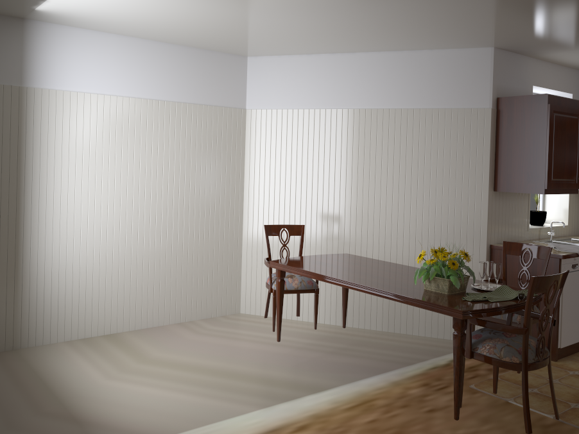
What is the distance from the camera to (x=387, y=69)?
4865 mm

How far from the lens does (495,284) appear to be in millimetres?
3311

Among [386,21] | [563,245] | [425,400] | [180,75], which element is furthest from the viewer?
[180,75]

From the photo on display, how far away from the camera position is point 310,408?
3.43 m

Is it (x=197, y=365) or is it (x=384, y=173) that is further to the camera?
(x=384, y=173)

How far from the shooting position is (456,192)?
15.6 ft

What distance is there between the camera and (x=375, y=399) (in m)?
3.60

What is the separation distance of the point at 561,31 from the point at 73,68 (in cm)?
365

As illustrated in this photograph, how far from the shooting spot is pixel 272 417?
330 centimetres

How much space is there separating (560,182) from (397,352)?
6.14 feet

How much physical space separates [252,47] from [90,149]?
1.61 meters

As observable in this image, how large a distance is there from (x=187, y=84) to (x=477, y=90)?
2483 millimetres

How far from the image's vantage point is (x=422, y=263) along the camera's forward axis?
4.89 metres

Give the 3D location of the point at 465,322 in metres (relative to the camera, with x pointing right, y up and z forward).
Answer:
(0.85, -0.51, 2.79)

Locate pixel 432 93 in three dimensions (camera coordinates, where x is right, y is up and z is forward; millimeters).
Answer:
(1216, 1048, 4756)

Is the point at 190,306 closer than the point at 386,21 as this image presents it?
No

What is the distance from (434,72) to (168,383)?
321cm

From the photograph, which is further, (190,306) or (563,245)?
(190,306)

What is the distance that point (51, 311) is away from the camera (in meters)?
4.44

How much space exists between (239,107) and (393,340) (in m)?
2.51

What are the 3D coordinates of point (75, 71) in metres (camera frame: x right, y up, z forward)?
(-1.67, 1.13, 4.36)

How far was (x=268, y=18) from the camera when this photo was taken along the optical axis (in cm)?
387

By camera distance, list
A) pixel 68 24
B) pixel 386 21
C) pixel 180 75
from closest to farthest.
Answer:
pixel 386 21 → pixel 68 24 → pixel 180 75
